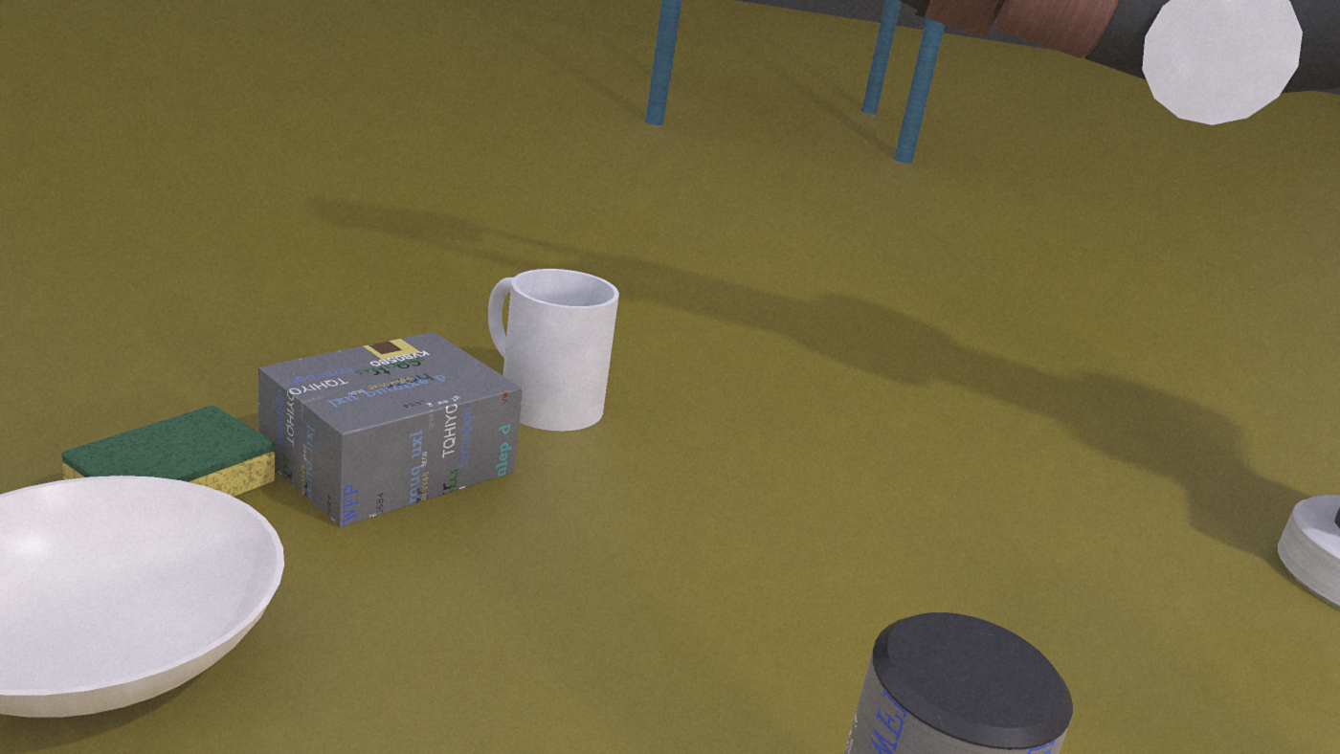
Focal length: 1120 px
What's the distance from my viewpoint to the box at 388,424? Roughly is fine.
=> roughly 596 mm
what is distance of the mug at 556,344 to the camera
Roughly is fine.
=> roughly 712 mm
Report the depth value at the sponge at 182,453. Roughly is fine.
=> roughly 596 mm
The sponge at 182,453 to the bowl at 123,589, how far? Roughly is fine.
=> roughly 95 mm
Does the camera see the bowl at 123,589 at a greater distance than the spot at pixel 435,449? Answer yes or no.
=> no
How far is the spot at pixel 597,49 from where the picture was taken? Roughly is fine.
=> roughly 2248 mm
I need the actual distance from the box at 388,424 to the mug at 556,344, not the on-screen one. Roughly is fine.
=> roughly 147 mm
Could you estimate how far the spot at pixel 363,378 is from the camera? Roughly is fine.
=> roughly 638 mm
